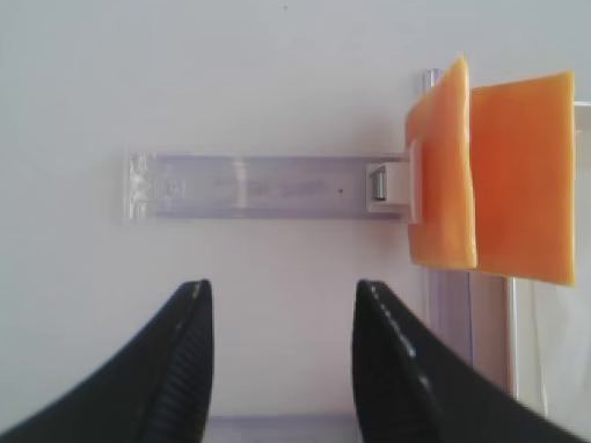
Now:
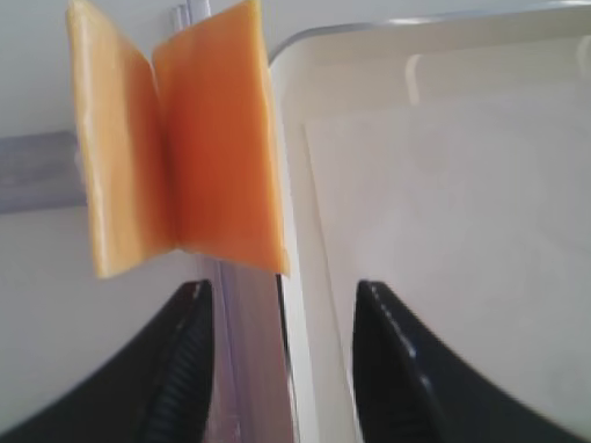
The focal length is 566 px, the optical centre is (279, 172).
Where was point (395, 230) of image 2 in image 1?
[589, 271]
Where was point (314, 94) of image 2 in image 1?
hidden
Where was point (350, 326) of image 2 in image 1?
[547, 349]
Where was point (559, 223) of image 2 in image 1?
out of view
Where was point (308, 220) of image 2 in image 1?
hidden
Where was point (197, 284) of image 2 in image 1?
on the gripper
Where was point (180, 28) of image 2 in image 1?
[430, 88]
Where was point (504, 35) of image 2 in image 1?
out of view
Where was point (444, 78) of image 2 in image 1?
out of view
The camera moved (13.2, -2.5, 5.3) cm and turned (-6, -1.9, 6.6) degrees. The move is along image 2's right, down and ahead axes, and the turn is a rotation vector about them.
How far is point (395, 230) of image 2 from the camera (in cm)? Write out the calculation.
In image 1: (589, 271)
Lens distortion: small
Corrected for the turn = (589, 271) rotated by (6, 1.9, -6.6) degrees = (617, 175)
Parallax in x = 617 − 395 = 222 px
Pixels from centre = 617 − 279 = 338 px
Depth = (focal length × move right − pixels from centre × move ahead) / parallax = (566 × 13.2 − 338 × 5.3) / 222 = (7471.2 − 1791.4) / 222 = 5679.8 / 222 = 25.6 cm
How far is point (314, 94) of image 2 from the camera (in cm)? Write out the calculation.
In image 1: hidden, so can't triangulate
Depth ≈ 26.1 cm
